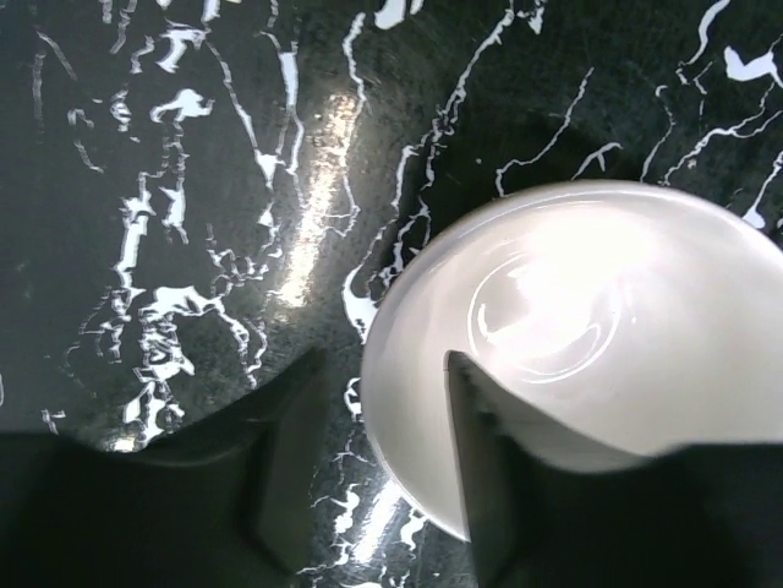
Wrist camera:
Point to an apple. No apple in view, so I can't say.
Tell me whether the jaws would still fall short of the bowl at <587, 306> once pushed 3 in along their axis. No.
